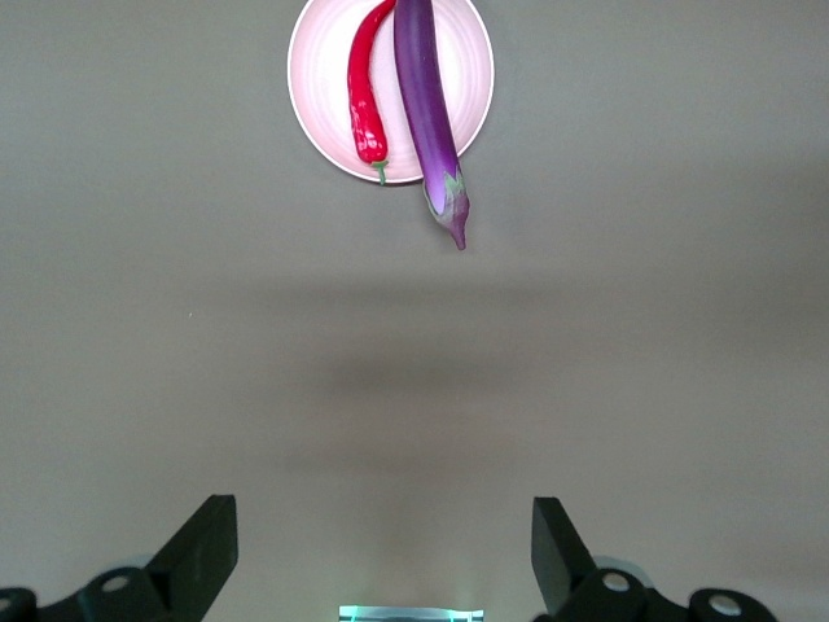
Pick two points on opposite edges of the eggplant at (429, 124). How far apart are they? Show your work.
Actual span ~ 3.7 cm
Endpoints: (409, 128), (449, 121)
Apparent span = sqrt((449 - 409)**2 + (128 - 121)**2) = 41 px
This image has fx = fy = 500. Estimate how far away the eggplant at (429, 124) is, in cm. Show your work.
Distance from the camera = focal length * actual span / apparent span = 500 * 3.7 / 41 = 45.1 cm
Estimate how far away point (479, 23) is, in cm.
46.2
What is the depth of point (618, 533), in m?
0.622
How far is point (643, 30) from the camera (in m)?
0.488
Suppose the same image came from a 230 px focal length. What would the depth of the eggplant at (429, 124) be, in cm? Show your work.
Distance from the camera = focal length * actual span / apparent span = 230 * 3.7 / 41 = 20.8 cm
